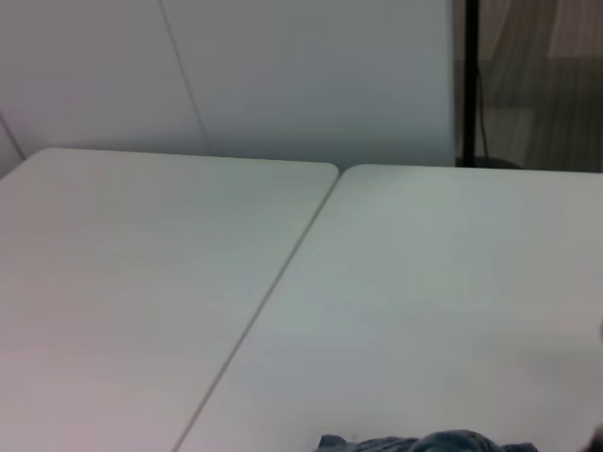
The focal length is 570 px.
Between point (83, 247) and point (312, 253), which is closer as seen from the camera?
point (312, 253)

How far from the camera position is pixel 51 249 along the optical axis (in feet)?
2.638

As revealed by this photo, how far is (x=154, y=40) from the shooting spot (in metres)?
0.840

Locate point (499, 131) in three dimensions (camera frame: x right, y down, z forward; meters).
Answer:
(0.709, -0.338, 2.003)

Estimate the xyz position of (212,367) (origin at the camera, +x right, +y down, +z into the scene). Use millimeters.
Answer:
(-82, 139, 573)

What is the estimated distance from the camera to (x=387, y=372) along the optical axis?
0.524m

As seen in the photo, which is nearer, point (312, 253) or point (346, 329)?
point (346, 329)

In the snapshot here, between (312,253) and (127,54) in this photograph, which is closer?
(312,253)

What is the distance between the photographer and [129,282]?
2.323 feet

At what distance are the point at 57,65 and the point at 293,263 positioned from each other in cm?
54.1

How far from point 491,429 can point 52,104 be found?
85.2cm

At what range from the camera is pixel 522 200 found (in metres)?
0.675

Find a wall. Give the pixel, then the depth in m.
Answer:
[302,75], 0.795 m

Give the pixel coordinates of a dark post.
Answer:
(468,85)

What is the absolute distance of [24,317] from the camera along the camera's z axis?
27.44 inches

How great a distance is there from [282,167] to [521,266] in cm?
38.2

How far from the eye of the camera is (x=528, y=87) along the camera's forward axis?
2189mm

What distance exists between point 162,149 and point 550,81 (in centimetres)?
175.0

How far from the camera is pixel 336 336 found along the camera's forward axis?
0.571 m
